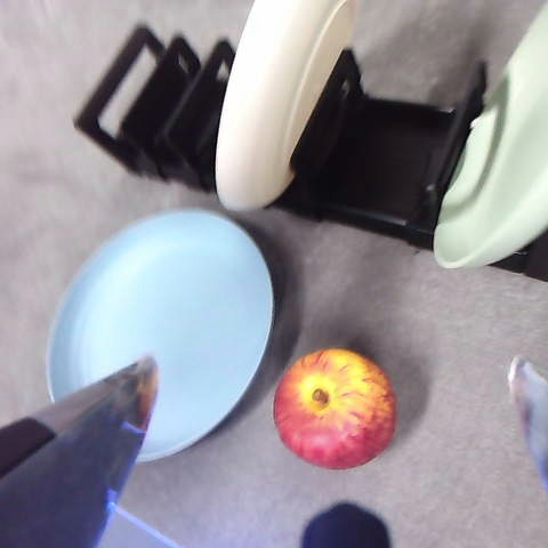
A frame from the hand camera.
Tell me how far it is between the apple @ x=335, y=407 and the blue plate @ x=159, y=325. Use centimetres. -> My estimate is 19.8cm.
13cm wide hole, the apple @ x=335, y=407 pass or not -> Yes
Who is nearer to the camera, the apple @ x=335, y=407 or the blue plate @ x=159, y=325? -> The apple is in front.
